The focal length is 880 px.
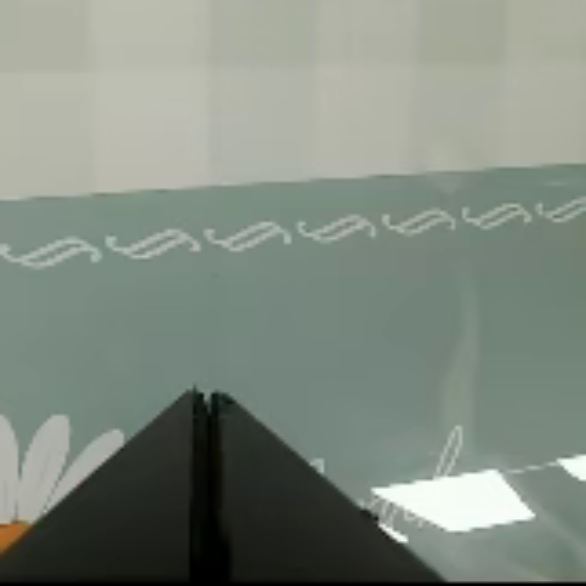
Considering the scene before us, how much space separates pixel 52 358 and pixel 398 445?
0.485ft

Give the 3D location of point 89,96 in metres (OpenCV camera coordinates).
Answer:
(-0.065, -0.062, 0.273)

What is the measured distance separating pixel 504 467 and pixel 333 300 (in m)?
0.120

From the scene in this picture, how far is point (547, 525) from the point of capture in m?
0.407

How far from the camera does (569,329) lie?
1.255 feet

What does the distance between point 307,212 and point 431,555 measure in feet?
0.542

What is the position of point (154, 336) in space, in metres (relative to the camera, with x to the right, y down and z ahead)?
(-0.048, 0.015, 0.303)

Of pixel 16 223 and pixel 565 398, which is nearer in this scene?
pixel 16 223

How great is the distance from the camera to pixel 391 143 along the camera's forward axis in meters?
0.323

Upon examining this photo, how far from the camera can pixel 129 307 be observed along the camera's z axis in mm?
296

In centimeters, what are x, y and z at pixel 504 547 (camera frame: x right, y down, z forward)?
(9.4, 11.4, 39.9)

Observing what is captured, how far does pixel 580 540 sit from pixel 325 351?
0.174m

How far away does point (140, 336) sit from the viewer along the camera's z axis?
301 mm

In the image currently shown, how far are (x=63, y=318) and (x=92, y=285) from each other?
0.58 inches

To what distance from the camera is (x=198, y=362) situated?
0.312 m

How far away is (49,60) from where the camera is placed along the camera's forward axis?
0.265 metres

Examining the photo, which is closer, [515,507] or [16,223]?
[16,223]

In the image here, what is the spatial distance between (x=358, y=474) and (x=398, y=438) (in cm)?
2.2

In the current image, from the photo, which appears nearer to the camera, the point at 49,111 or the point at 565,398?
the point at 49,111

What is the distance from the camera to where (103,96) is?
0.275 m

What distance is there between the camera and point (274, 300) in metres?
0.320
